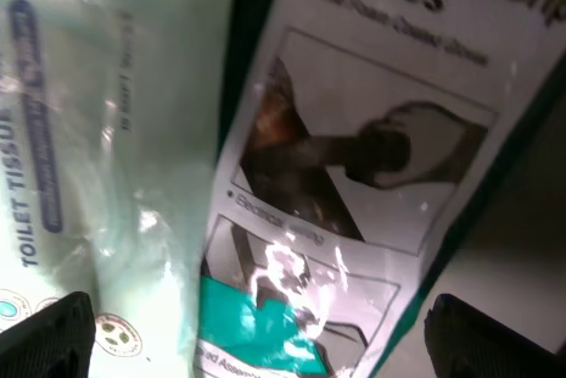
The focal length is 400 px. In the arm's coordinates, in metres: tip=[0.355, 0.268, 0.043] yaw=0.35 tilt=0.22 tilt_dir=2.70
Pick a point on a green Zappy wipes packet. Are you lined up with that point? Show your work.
Green Zappy wipes packet: pixel (52, 53)
Where the gripper would land: (258, 298)
Gap right in the image ≈ -0.039 m
Gap up in the image ≈ 0.060 m
Image right, in the arm's axes = (cos(yaw), sin(yaw)) = (cos(0.35), sin(0.35)) = (0.939, 0.343)
Image up, in the arm's axes = (-sin(yaw), cos(yaw)) = (-0.343, 0.939)
Move = gap right · image right + gap up · image up = -0.039 · (0.939, 0.343) + 0.060 · (-0.343, 0.939) = (-0.057, 0.043) m
Goal = tip + move = (0.355, 0.268) + (-0.057, 0.043) = (0.298, 0.311) m
Distance to move = √((-0.057)² + 0.043²) = 0.071 m
Lined up (within 0.02 m)? 0.071 ≥ 0.02, so no
